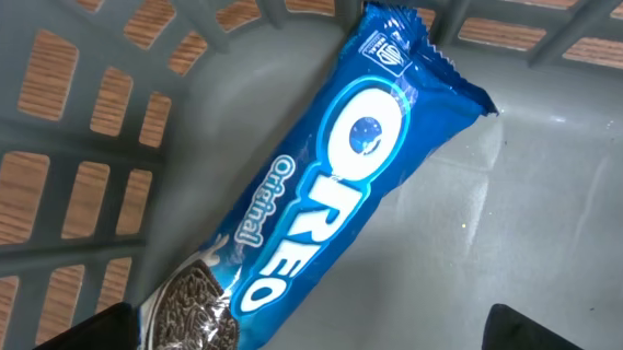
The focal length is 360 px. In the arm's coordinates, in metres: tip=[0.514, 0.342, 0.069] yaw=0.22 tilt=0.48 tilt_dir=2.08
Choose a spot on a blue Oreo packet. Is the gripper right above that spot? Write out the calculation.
Blue Oreo packet: at (394, 104)
Where the gripper would land: (314, 296)
Error right in the image: about 0.025 m
Error up in the image: about 0.061 m
Image right, in the arm's axes = (cos(yaw), sin(yaw)) = (cos(0.22), sin(0.22)) = (0.976, 0.218)
Image up, in the arm's axes = (-sin(yaw), cos(yaw)) = (-0.218, 0.976)
Move = error right * image right + error up * image up = 0.025 * (0.976, 0.218) + 0.061 * (-0.218, 0.976) = (0.011, 0.065) m
Target = tip + move = (0.514, 0.342) + (0.011, 0.065) = (0.525, 0.407) m
Distance to move = sqrt(0.011^2 + 0.065^2) = 0.066 m
Lined up (within 0.02 m)? 0.066 >= 0.02, so no
